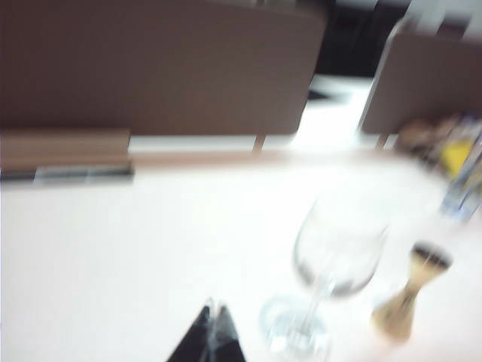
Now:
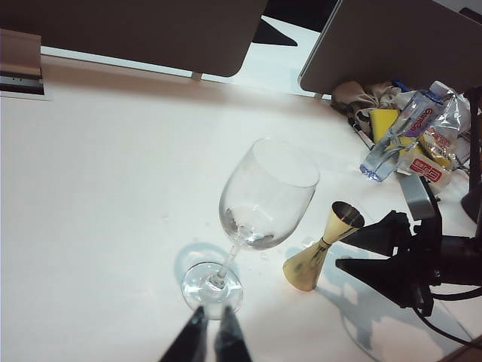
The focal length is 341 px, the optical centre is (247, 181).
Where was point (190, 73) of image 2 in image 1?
[254, 138]
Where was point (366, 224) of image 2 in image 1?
[454, 265]
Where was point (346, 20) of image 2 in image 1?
[397, 65]
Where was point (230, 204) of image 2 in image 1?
[303, 258]
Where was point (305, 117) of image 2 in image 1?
[371, 162]
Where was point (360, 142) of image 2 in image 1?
[437, 181]
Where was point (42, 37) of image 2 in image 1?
[130, 128]
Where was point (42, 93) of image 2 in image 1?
[131, 174]
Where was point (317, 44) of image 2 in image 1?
[372, 91]
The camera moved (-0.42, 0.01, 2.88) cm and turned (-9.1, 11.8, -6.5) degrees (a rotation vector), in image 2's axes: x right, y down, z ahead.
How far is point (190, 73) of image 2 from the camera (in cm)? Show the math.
Match in image 1: (254, 138)
Lens distortion: small
Corrected for the turn = (254, 138) rotated by (9.1, -11.8, 6.5) degrees = (190, 77)
Parallax in y = 77 − 73 = 4 px, too small to triangulate
Depth ≈ 81.5 cm
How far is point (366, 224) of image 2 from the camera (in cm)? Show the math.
Match in image 1: (454, 265)
Lens distortion: small
Corrected for the turn = (454, 265) rotated by (9.1, -11.8, 6.5) degrees = (357, 221)
Parallax in x = 357 − 366 = -9 px, too small to triangulate
Depth ≈ 63.2 cm
